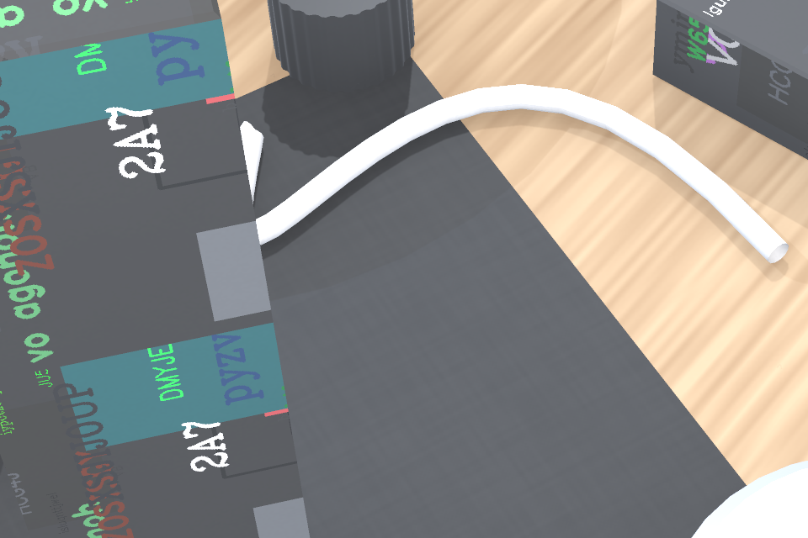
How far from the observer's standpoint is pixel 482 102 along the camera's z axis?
0.544 m

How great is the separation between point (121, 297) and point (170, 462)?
0.046 m

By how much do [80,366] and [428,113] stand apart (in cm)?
22.0

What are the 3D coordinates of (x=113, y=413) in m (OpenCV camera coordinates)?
(-0.046, 0.023, 0.347)

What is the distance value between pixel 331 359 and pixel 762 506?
116 mm

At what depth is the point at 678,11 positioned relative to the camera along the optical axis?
52.9 centimetres

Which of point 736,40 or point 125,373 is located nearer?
point 125,373

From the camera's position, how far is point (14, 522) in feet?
1.585

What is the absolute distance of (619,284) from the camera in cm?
51.4

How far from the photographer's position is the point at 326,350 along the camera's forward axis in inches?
19.96

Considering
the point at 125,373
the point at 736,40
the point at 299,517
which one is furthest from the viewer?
the point at 736,40

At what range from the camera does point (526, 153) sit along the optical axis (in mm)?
540

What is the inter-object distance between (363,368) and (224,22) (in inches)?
4.65

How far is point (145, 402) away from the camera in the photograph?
34.6cm

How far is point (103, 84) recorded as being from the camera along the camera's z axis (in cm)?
28.9

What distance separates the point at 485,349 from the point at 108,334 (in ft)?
0.607

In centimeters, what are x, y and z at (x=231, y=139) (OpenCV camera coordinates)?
(-2.4, -1.8, 30.3)

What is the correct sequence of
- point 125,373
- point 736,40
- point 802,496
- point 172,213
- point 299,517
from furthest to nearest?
point 736,40
point 802,496
point 299,517
point 125,373
point 172,213

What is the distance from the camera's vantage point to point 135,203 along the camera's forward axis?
309 mm

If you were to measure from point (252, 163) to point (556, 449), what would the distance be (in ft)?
0.355

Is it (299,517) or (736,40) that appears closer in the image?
(299,517)

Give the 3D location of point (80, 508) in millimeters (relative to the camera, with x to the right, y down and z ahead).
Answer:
(-54, 40, 366)

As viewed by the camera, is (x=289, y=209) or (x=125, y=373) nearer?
(x=125, y=373)
